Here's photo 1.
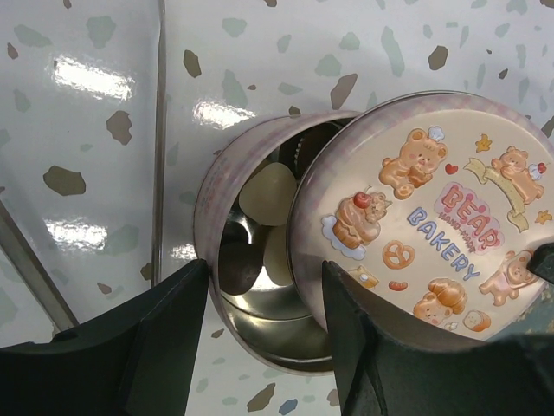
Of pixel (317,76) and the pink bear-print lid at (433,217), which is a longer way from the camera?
Pixel (317,76).
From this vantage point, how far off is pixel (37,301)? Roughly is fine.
Approximately 0.18 m.
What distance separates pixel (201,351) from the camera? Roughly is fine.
Close to 0.22 m.
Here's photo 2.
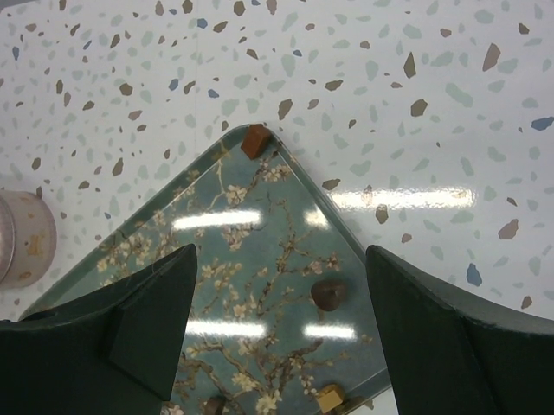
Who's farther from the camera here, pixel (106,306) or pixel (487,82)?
I'd go with pixel (487,82).
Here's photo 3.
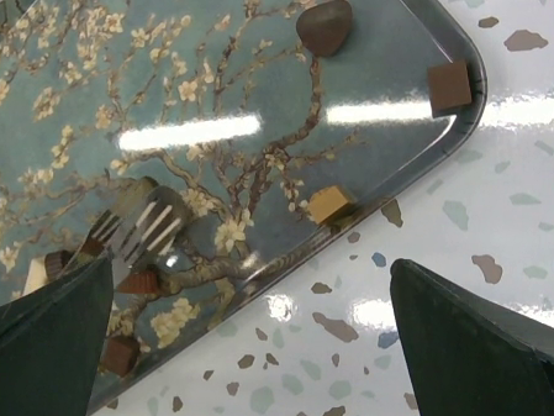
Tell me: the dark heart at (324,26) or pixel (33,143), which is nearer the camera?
The dark heart at (324,26) is the nearer one.
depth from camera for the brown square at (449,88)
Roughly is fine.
Its depth is about 0.27 m.
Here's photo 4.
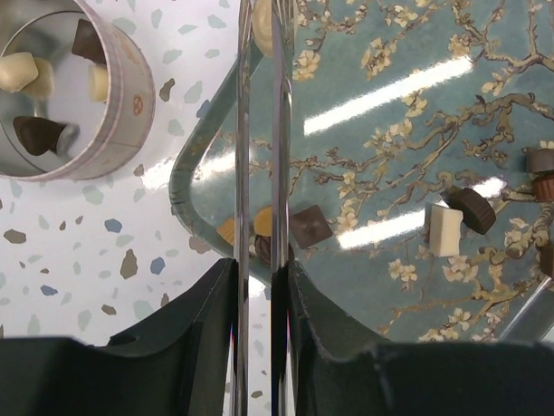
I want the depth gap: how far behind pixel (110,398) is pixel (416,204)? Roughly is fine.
0.23 m, approximately.
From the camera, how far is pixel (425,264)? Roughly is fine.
Approximately 0.28 m.
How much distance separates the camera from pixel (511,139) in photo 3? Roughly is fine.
I'd say 0.28 m.
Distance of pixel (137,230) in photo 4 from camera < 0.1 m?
No
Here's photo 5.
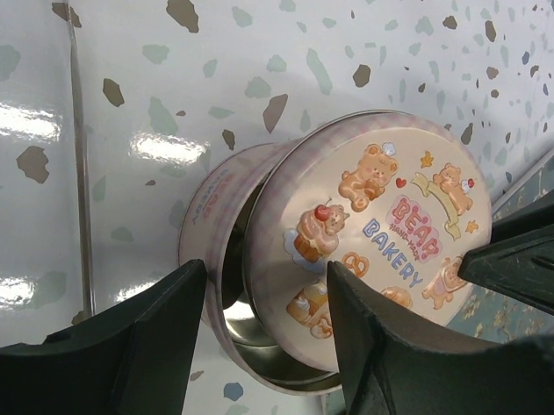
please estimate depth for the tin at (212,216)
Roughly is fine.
Looks like 0.16 m.
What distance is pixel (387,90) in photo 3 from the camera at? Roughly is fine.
Roughly 0.29 m from the viewpoint.
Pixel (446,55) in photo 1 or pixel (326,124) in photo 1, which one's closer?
Pixel (326,124) in photo 1 is closer.
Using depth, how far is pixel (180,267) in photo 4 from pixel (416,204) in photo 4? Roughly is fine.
It's about 0.20 m.
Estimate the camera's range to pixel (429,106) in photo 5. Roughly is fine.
I'd estimate 0.29 m.
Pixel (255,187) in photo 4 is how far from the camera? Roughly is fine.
Its depth is about 0.28 m.
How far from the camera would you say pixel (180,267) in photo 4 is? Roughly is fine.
Depth: 0.30 m.
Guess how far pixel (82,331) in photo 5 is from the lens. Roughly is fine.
Close to 0.08 m.
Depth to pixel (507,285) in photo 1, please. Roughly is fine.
0.16 m or so.
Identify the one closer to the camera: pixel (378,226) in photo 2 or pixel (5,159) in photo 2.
The nearer one is pixel (378,226) in photo 2.
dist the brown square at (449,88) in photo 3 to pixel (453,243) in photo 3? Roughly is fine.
I get 0.09 m.
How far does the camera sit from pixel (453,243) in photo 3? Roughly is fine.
0.29 m, roughly.
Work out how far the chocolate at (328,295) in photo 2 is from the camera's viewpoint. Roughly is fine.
0.33 m from the camera.
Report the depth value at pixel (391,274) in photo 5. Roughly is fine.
I'd estimate 0.16 m.
